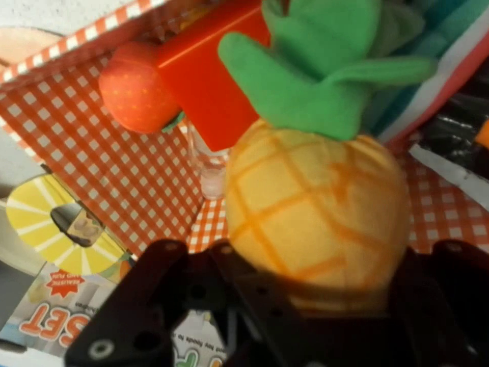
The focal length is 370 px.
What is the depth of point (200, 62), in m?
0.185
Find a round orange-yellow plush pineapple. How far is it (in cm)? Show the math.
Position in the image: (316, 195)
Opposite edges: (226, 208), (407, 234)
Size in pixels = sqrt((407 - 226)**2 + (234 - 208)**2) = 183 px
Actual size ~ 5.7 cm
Depth = focal length * actual size / size in pixels = 370 * 5.7 / 183 = 11.5 cm
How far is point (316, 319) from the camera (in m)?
0.091
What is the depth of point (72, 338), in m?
0.264
